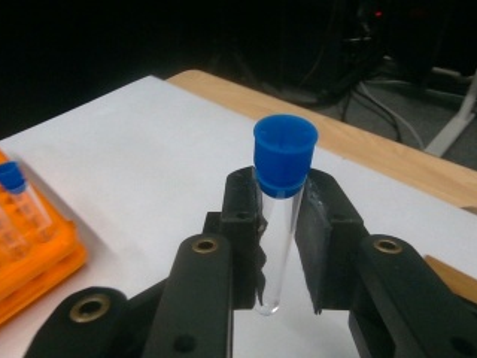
Which way should the smooth blue cap @ <8, 175> be pushed to move it toward the middle of the photo, left or right? Return JSON. Answer: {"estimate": "right"}
Where should a robot be, right or left of the smooth blue cap @ <8, 175>, to pull it away from the side edge of the picture it's nearest? Return JSON. Answer: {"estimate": "right"}
